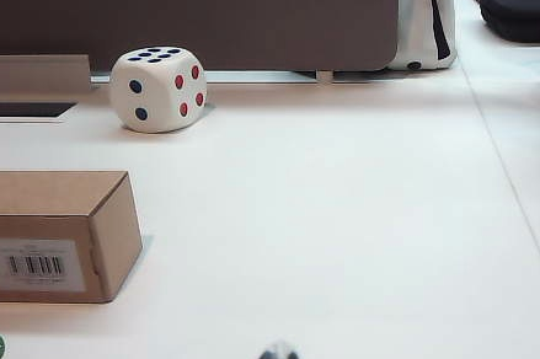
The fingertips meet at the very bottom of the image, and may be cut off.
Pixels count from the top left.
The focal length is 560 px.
With respect to the gripper tips, the lateral displacement of the brown cardboard box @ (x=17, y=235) is 19.4 centimeters to the left.
Moving straight along its axis, the tool tip reaches the level of the brown cardboard box after 20.4 centimeters.
